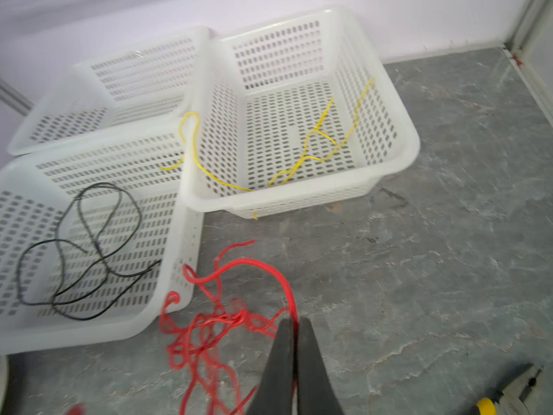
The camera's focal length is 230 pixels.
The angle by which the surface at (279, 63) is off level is 73°.
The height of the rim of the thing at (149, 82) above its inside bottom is 9.8 cm.
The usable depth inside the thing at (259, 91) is 10.0 cm.
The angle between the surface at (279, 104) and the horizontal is 0°.
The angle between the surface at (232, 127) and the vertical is 18°.
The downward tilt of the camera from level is 57°.
